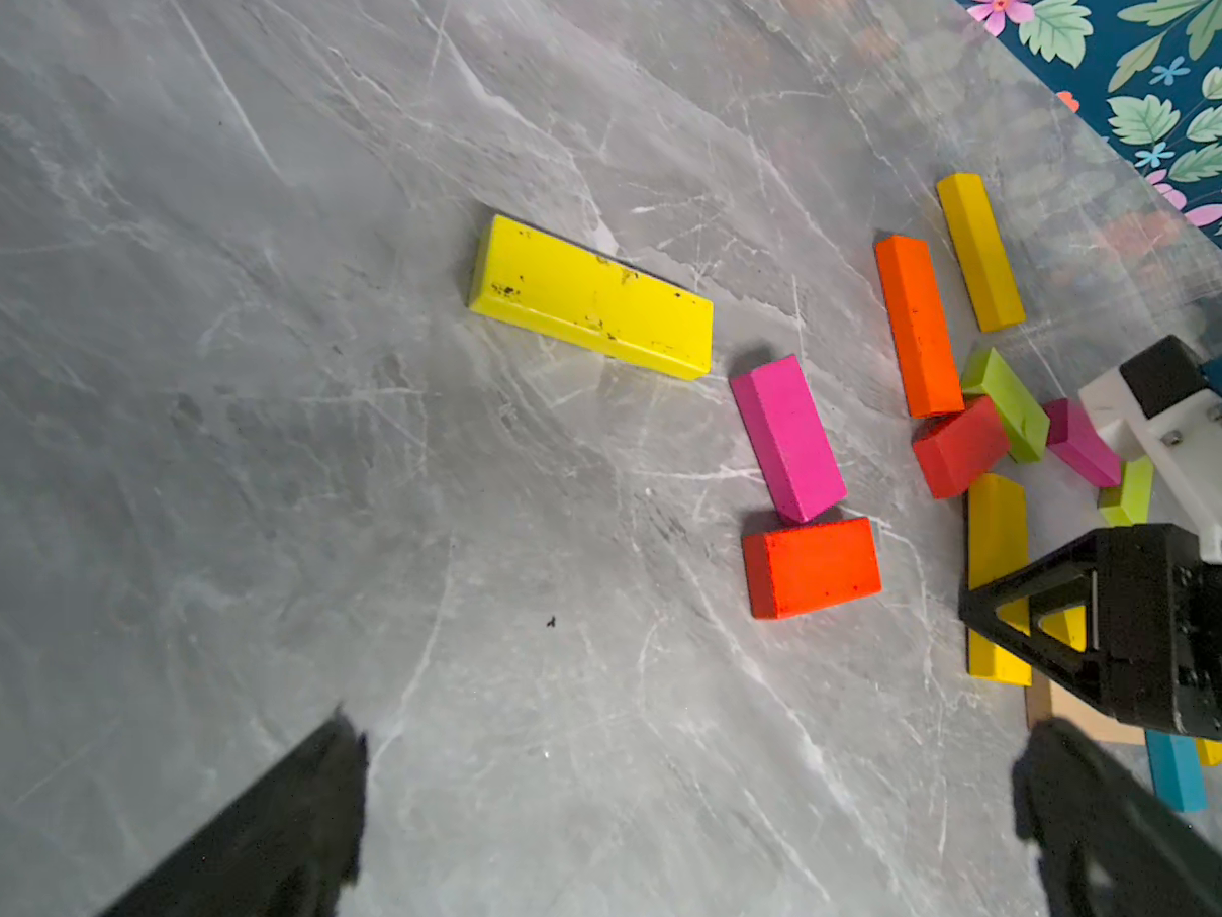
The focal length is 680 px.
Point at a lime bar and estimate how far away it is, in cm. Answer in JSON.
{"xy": [1006, 404], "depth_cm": 37.3}
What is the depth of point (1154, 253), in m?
0.61
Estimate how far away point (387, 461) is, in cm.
19.7
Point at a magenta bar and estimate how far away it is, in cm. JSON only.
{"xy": [786, 438], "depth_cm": 27.0}
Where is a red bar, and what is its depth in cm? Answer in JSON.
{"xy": [960, 444], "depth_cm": 34.1}
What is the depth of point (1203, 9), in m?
0.52
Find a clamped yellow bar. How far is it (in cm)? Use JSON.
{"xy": [997, 536], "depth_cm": 33.7}
